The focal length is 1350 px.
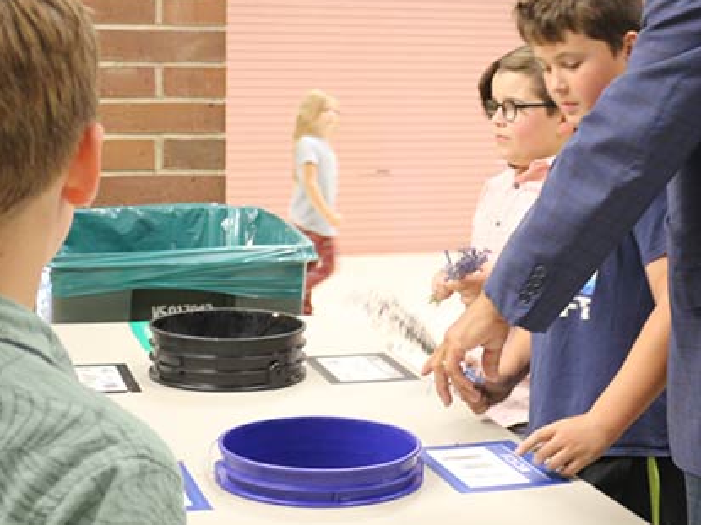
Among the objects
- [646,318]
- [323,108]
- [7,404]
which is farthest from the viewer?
[323,108]

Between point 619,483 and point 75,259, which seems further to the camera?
point 75,259

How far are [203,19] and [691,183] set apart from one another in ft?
6.80

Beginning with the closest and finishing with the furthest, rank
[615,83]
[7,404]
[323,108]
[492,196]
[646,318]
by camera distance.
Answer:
1. [7,404]
2. [615,83]
3. [646,318]
4. [492,196]
5. [323,108]

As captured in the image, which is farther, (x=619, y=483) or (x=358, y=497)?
(x=619, y=483)

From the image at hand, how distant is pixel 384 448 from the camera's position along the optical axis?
1784mm

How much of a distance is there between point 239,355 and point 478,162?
23.6 feet

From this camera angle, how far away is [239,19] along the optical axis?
866 centimetres

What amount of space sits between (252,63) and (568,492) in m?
7.23

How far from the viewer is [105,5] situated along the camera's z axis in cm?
346

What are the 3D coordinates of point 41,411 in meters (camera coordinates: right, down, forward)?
(-0.18, 0.09, 0.82)

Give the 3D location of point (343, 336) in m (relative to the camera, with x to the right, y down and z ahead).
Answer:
(-0.01, 0.15, 2.72)

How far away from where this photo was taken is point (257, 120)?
8.78 metres

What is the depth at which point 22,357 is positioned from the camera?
851 millimetres

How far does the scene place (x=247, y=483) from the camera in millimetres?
1690

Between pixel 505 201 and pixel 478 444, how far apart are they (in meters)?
0.74

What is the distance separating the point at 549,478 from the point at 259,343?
0.60 meters

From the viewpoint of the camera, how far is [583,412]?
2.01 metres

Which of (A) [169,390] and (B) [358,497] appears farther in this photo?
(A) [169,390]

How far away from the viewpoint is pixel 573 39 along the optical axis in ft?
6.76

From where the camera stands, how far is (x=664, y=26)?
164 cm

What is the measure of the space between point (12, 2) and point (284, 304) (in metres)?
2.09

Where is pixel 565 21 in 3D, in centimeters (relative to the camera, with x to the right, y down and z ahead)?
(33, -37, 206)
